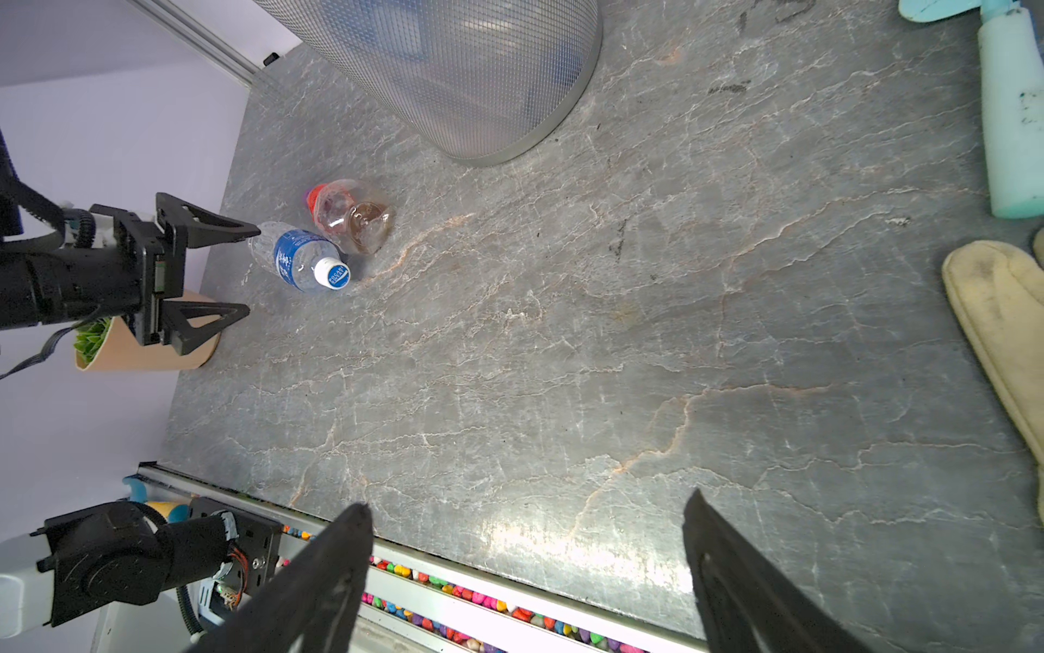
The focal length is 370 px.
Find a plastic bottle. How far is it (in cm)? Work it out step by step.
Location: (291, 252)
Edge pixels: (286, 281), (316, 234)
Span in pixels = sqrt((316 - 286)^2 + (281 - 234)^2) = 56 px
Real span: about 6.0 cm
Depth = focal length * real span / span in pixels = 370 * 6.0 / 56 = 39.6 cm
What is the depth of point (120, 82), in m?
0.619
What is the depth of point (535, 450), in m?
0.294
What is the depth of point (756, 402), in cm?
23.2
